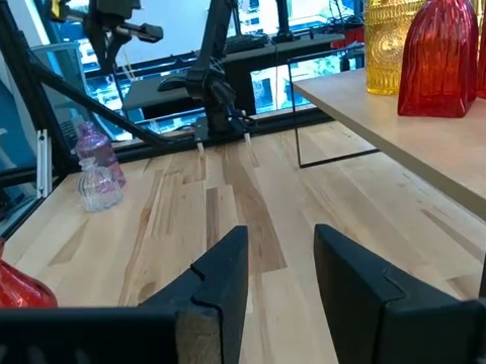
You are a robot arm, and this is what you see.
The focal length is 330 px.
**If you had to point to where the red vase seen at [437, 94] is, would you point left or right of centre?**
Right

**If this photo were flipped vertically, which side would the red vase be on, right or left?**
Right

